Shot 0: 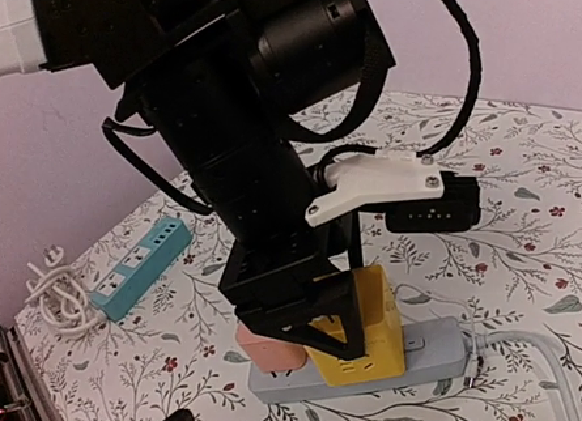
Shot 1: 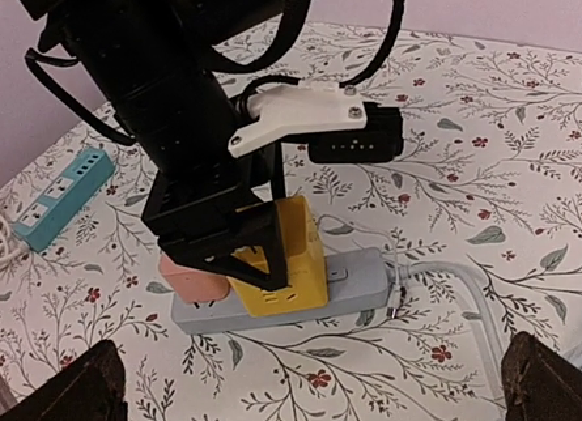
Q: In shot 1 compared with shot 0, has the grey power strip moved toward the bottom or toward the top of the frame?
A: Toward the top.
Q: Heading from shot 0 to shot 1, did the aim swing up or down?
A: Down.
